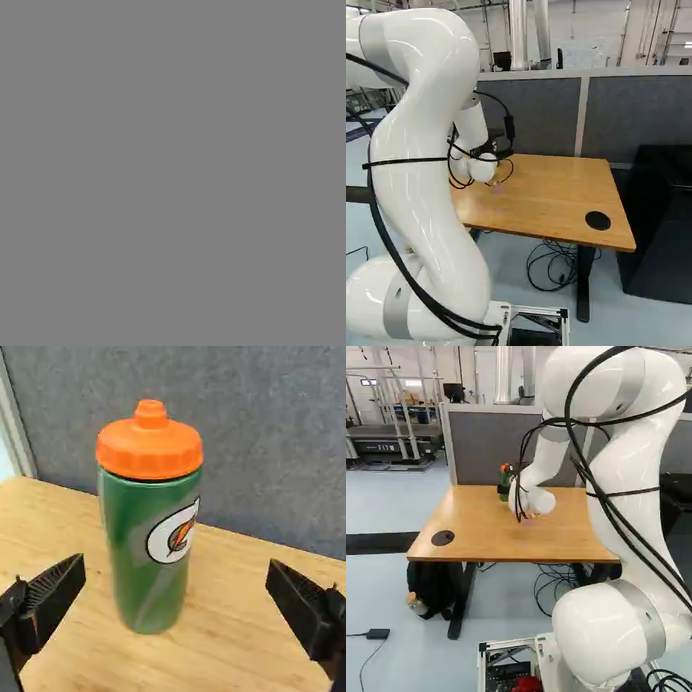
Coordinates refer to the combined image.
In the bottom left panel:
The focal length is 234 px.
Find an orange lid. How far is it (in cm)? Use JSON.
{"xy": [149, 451], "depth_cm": 13.3}
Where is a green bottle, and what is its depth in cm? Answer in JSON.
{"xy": [147, 523], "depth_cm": 15.5}
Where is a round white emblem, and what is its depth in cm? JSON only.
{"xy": [173, 530], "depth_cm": 16.4}
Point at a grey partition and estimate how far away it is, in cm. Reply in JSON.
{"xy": [293, 410], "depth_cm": 28.8}
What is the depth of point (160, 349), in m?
0.29
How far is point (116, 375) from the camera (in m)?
0.33
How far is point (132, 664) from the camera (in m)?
0.23
